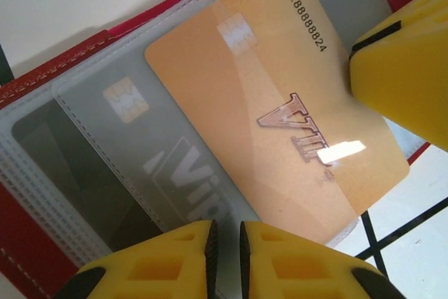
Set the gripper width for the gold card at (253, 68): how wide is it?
About 5.1 cm.

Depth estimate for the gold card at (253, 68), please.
About 9.4 cm.

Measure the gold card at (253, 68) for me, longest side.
About 8.3 cm.

